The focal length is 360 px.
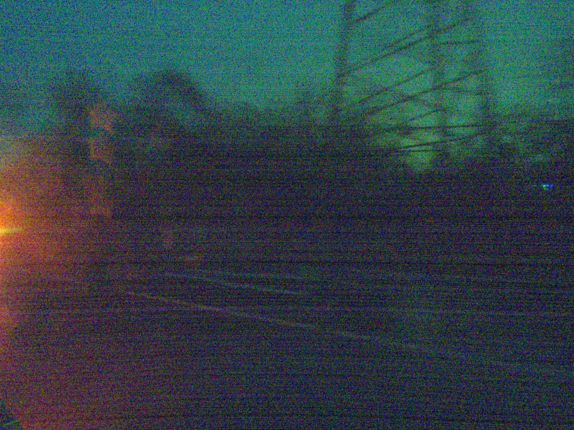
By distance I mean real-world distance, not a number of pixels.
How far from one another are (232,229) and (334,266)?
8.31 m

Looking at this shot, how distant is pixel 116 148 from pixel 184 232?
1528 centimetres

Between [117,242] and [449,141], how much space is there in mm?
19467

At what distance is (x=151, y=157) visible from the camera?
22663 mm

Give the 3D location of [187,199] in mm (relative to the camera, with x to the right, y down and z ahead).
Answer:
(-5709, -846, 20266)

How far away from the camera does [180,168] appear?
23597 millimetres

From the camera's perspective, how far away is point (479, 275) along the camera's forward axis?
29.0 ft

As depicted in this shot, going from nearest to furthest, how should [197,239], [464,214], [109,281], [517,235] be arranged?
[517,235], [464,214], [197,239], [109,281]

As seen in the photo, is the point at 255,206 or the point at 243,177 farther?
the point at 243,177

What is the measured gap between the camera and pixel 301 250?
13.8m

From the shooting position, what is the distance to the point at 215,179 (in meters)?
20.0

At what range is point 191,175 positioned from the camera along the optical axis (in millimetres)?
21046

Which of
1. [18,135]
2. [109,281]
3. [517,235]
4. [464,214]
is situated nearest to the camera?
[517,235]

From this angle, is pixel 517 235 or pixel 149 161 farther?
pixel 149 161

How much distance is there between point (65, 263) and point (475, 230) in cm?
1397

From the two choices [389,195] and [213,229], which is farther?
[389,195]

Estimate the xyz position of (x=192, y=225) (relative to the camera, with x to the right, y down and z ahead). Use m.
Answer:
(-5.04, 0.57, 18.74)

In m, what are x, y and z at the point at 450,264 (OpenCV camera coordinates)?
(4.83, 1.44, 10.96)

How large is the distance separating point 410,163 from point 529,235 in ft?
61.4

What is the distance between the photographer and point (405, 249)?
12.6m

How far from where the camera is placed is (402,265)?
1002 cm

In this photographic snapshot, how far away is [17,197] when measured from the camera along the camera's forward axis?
36.7m

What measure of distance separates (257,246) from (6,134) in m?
50.8
